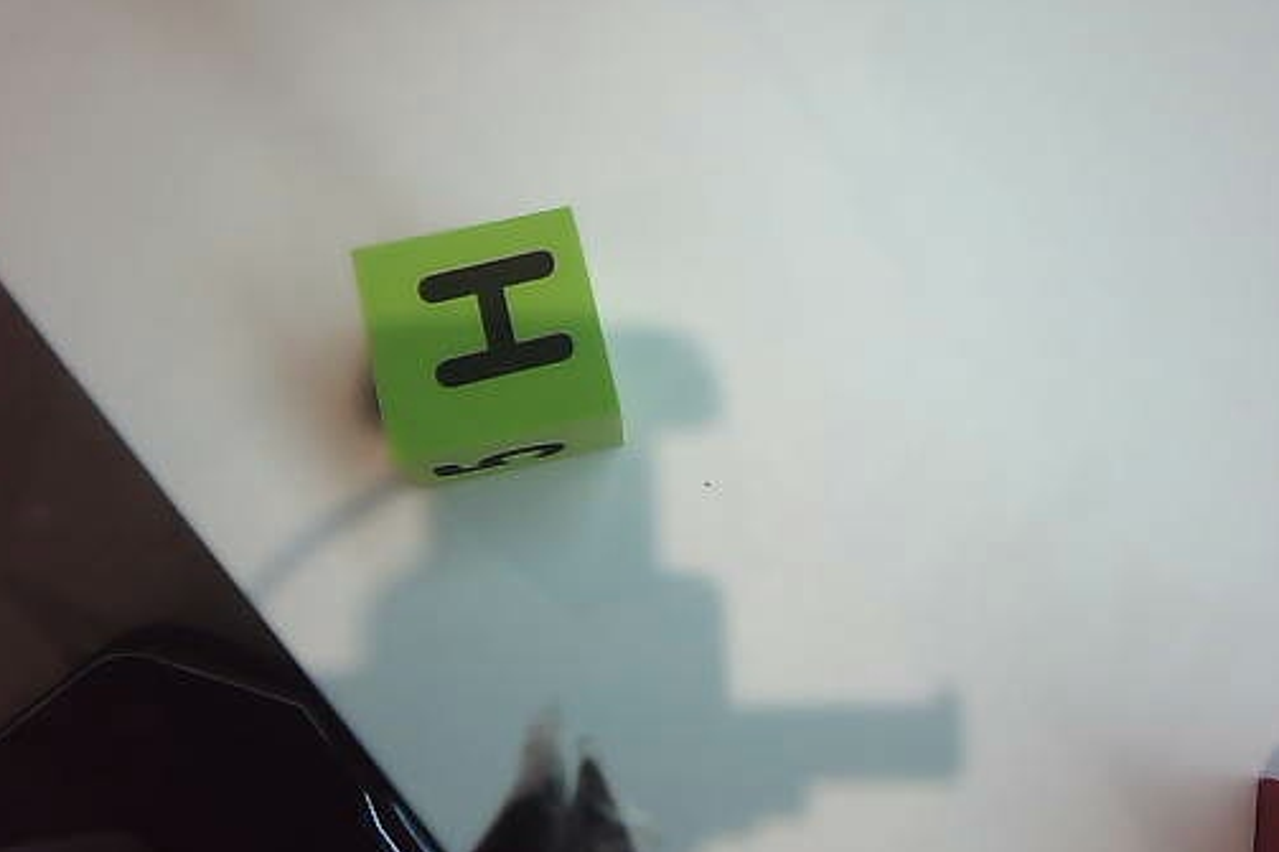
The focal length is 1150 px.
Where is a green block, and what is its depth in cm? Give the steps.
Pixel: (484, 319)
Opposite edges: (375, 370), (597, 326)
Size in pixels = √((597 - 375)² + (370 - 326)²) = 226 px
True size ≈ 5.0 cm
Depth = focal length × true size / size in pixels = 1150 × 5.0 / 226 = 25.4 cm
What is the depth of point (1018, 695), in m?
0.29
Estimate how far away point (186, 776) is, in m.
0.85
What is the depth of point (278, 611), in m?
0.29
